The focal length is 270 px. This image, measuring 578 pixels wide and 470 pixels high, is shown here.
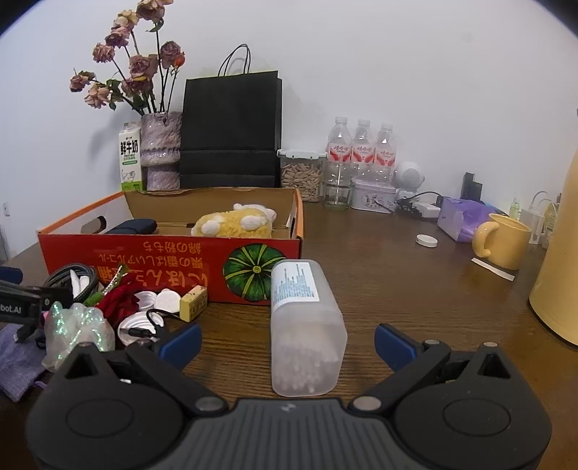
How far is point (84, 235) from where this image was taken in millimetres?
224

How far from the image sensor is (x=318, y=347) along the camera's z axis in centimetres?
15.1

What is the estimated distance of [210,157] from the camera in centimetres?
62.8

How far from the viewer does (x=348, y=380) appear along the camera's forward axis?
0.182 m

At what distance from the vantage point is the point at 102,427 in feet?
0.126

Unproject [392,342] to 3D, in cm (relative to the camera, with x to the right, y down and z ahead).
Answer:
(4.6, 3.7, 11.2)

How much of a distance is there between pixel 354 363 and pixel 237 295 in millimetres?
127

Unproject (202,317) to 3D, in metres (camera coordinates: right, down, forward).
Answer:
(-0.082, 0.053, 0.240)

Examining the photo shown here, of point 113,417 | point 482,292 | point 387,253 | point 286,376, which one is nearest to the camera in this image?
point 113,417

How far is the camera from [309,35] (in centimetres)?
55.2

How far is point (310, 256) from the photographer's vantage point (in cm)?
37.4

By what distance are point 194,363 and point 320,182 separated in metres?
0.545

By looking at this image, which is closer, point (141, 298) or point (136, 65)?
point (141, 298)

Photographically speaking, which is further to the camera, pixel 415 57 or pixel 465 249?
pixel 415 57

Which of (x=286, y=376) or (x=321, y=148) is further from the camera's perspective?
(x=321, y=148)

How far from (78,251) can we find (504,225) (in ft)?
2.040

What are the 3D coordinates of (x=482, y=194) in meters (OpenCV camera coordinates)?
(0.623, -0.215, 0.687)

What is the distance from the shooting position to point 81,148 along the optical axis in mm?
737

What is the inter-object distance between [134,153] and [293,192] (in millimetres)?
548

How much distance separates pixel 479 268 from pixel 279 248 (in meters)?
0.347

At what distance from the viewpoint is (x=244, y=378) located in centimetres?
18.0

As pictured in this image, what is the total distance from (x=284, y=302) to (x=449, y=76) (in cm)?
83.8

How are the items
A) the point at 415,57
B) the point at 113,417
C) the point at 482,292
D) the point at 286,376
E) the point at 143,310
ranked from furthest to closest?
1. the point at 415,57
2. the point at 482,292
3. the point at 143,310
4. the point at 286,376
5. the point at 113,417
